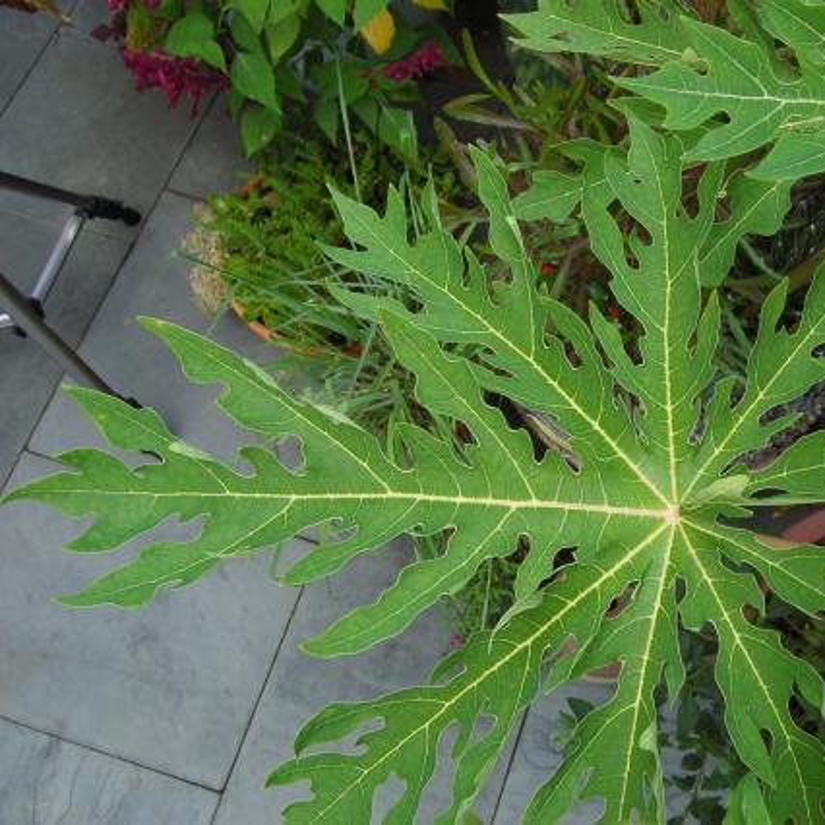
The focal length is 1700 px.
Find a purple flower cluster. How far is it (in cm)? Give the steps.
Position in the image: (173, 76)
Edges: (124, 61), (225, 86)
Size in pixels = sqrt((225 - 124)**2 + (86 - 61)**2) = 104 px
Actual size ~ 14.8 cm
Depth = focal length * actual size / size in pixels = 1700 * 14.8 / 104 = 241.9 cm
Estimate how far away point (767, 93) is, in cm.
151.9
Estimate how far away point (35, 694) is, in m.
2.56
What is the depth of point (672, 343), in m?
1.63
